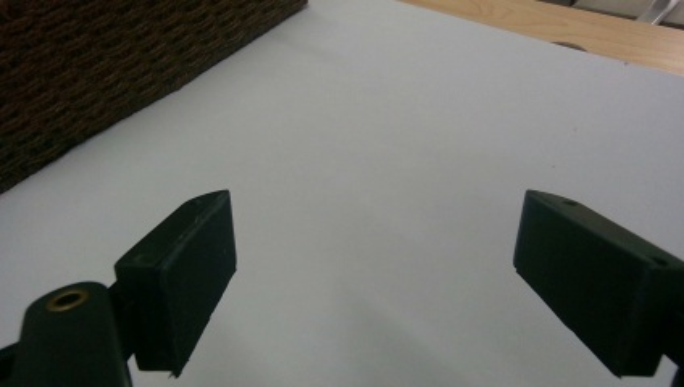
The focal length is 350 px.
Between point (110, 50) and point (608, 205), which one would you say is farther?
point (110, 50)

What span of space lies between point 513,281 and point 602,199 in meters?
0.08

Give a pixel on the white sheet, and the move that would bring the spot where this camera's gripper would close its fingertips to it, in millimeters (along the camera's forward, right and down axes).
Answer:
(387, 121), offset (170, 29, -64)

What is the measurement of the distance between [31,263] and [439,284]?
0.28m

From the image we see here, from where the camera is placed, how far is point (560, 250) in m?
0.08

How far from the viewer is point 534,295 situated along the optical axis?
0.618 feet

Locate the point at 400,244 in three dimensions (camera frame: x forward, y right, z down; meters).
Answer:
(0.218, 0.037, 0.032)

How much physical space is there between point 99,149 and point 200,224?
12.03 inches

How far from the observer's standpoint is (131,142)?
0.32m

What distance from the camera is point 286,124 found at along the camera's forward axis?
0.30 metres

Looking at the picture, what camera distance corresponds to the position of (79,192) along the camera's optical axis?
11.32 inches

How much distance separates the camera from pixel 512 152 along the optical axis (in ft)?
0.81

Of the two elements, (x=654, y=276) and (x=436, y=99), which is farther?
(x=436, y=99)

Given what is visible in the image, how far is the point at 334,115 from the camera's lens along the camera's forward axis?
29.6cm

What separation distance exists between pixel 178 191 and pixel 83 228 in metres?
0.08

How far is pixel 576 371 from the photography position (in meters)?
0.17

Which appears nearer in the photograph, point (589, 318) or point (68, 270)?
point (589, 318)

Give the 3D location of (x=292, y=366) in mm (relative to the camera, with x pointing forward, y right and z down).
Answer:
(186, -26, 93)
